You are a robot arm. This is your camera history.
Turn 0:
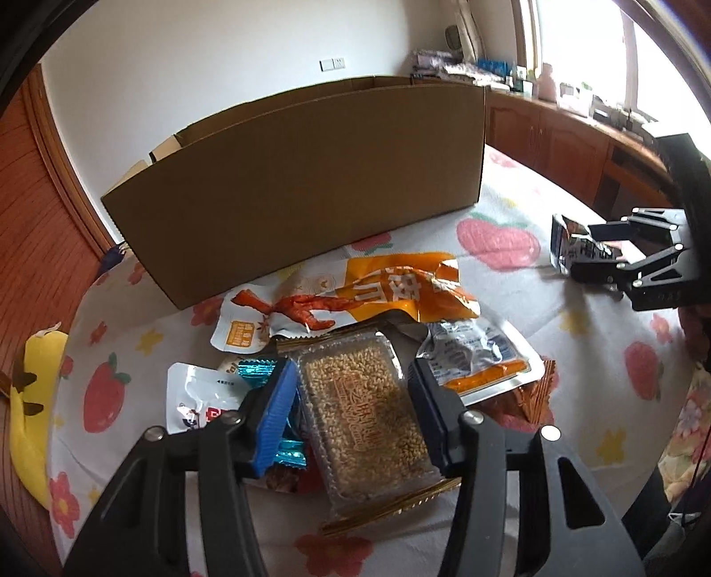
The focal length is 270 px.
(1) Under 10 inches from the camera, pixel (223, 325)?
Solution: yes
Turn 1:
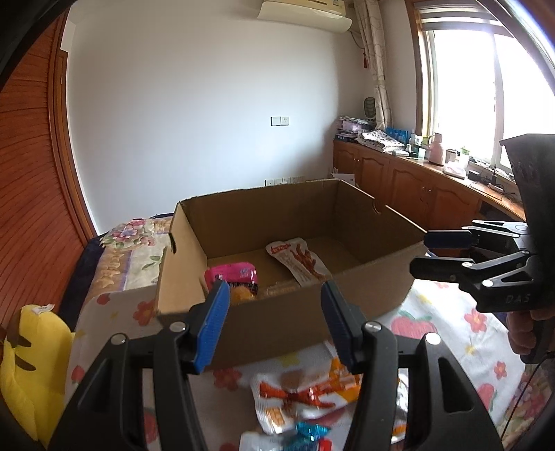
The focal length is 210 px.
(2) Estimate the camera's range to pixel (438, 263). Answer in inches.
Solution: 5 inches
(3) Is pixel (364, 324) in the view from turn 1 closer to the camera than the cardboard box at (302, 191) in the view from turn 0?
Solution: yes
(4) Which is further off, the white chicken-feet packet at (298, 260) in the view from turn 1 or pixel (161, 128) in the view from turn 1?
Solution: pixel (161, 128) in the view from turn 1
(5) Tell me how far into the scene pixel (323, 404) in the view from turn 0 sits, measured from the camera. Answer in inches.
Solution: 4 inches
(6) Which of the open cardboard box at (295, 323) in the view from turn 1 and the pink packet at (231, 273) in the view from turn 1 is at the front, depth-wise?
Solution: the open cardboard box
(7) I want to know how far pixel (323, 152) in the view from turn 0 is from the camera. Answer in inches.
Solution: 6 inches
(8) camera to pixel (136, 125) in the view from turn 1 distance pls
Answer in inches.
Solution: 52 inches
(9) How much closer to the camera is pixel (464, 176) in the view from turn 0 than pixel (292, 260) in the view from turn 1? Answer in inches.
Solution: 5 inches
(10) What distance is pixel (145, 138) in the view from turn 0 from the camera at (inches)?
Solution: 46 inches
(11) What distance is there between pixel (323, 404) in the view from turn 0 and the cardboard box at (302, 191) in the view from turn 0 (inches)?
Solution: 5 inches
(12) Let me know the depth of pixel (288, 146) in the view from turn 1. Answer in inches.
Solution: 74 inches
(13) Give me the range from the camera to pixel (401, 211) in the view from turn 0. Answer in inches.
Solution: 9 inches
